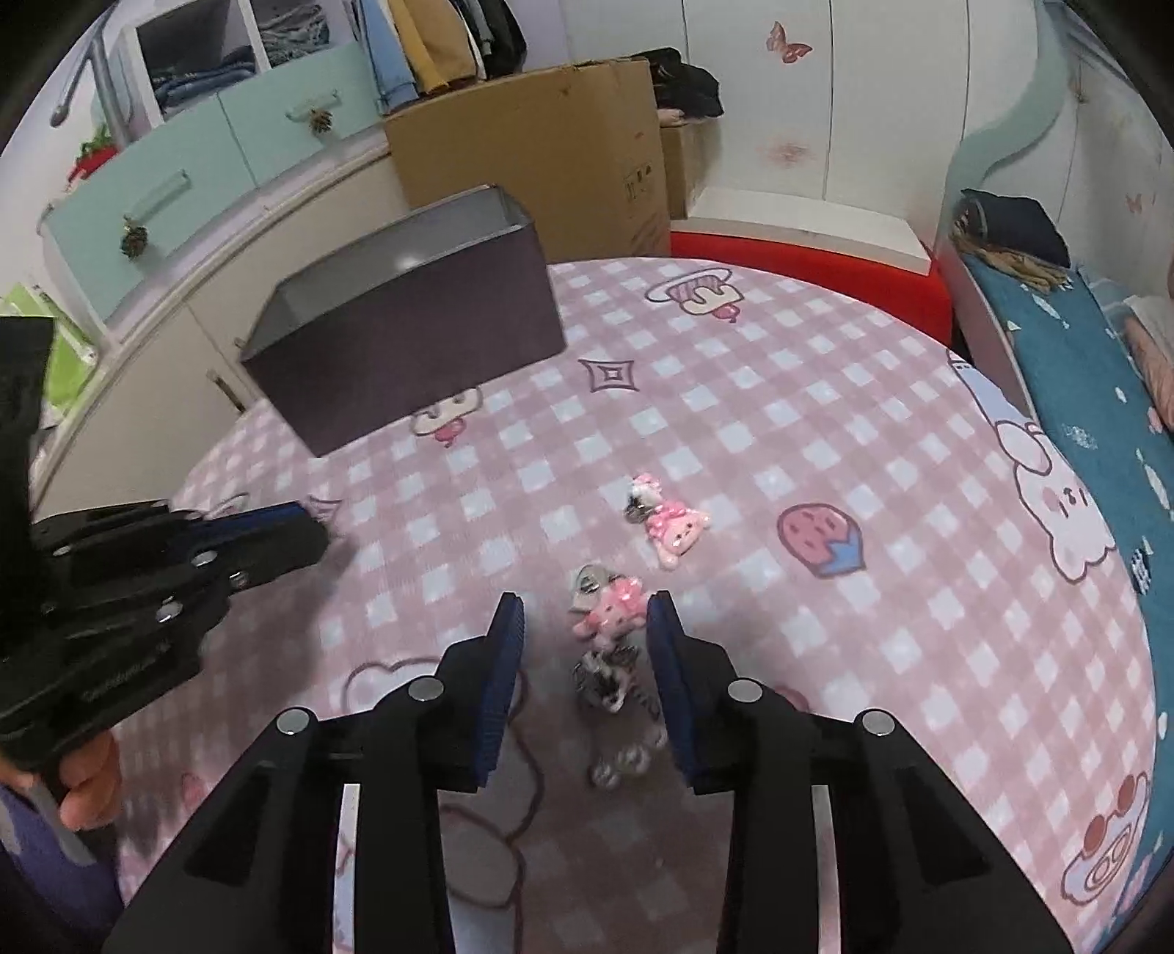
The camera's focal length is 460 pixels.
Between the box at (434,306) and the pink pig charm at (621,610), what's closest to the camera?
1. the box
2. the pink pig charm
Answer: 2
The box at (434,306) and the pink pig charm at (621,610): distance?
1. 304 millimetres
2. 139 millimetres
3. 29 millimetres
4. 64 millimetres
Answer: 2
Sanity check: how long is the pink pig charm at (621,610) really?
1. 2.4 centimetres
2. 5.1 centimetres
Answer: 1
